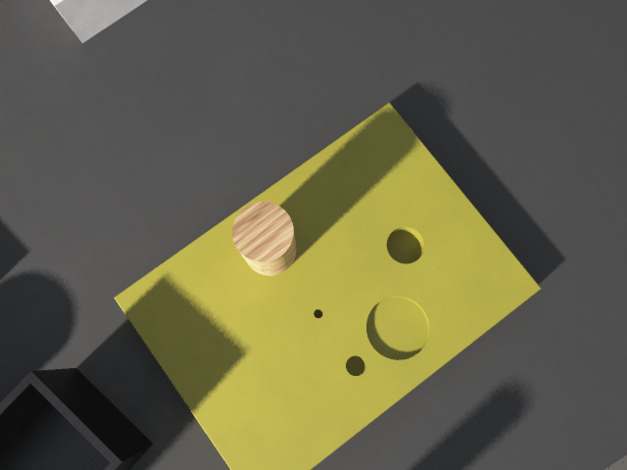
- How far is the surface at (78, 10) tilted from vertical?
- around 0°
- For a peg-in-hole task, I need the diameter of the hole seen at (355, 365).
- around 11 mm
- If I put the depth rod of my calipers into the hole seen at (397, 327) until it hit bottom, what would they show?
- around 4 mm
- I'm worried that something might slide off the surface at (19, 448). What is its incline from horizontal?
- around 0°
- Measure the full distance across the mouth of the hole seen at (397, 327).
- around 35 mm
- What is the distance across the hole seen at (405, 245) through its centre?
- around 22 mm
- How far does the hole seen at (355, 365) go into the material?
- around 8 mm
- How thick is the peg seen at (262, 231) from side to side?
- around 30 mm
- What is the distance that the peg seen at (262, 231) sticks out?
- around 53 mm
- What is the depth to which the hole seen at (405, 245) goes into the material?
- around 11 mm
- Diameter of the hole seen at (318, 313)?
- around 5 mm
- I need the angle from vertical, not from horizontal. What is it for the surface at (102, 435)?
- around 1°
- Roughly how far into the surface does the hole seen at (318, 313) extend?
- around 8 mm
